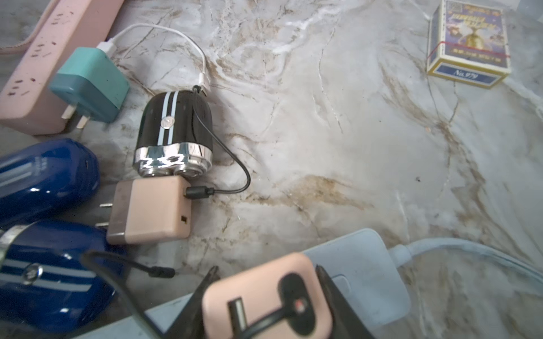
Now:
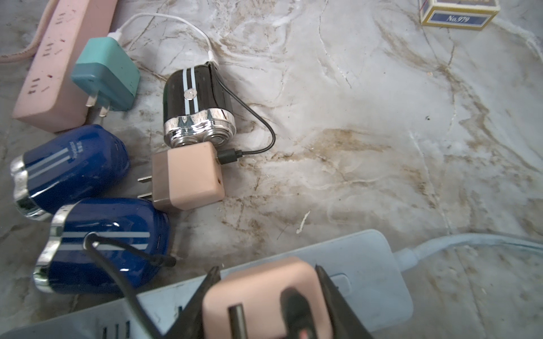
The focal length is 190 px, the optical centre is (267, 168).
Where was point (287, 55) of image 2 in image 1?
[282, 86]
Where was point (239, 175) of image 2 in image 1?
[209, 213]
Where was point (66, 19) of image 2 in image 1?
[62, 21]
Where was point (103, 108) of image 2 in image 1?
[83, 118]
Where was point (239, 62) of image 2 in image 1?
[231, 87]
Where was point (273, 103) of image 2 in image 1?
[258, 137]
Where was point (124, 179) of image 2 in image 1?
[90, 198]
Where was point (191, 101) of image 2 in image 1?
[167, 130]
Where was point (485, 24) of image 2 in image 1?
[494, 84]
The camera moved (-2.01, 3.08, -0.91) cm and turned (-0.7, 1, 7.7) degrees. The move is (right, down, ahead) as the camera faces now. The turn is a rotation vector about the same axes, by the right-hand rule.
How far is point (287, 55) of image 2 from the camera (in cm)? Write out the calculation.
In image 1: (282, 86)
Lens distortion: small, but non-square pixels can throw off triangulation
Estimated depth ≈ 19.9 cm
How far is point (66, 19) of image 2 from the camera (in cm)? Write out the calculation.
In image 1: (62, 21)
Lens distortion: small, but non-square pixels can throw off triangulation
Estimated depth ≈ 19.4 cm
